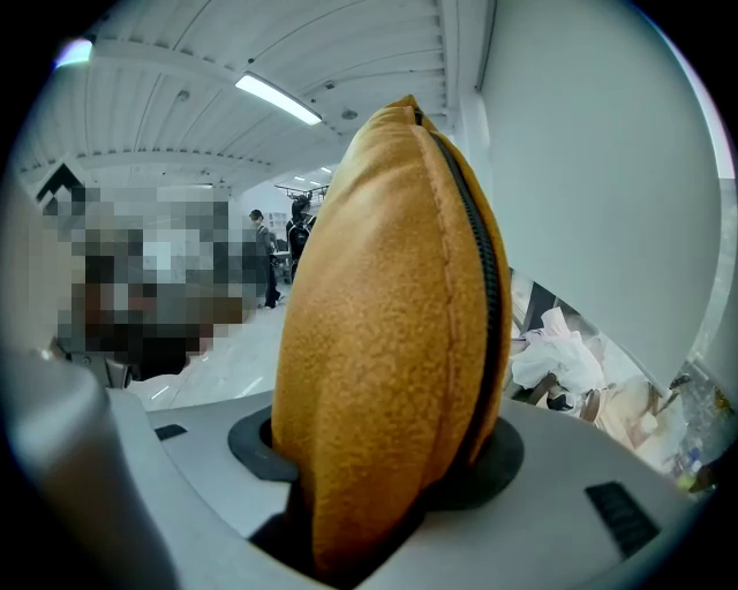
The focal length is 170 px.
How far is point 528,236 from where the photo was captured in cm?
75.1

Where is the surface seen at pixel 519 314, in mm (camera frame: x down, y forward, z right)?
(131, 1051, 1073)

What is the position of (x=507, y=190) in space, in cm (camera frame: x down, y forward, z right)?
(-76.9, 96.7, 98.7)

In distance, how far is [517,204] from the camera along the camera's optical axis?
0.85 meters

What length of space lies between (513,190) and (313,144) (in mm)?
3445

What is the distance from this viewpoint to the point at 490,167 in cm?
123.6

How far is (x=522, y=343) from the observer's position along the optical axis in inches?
20.55

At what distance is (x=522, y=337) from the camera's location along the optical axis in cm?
55.2

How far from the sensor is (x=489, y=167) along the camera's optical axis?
124.1 cm

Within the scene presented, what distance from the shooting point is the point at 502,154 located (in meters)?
0.94

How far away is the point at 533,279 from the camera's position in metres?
0.71

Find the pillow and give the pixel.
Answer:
(392, 324)
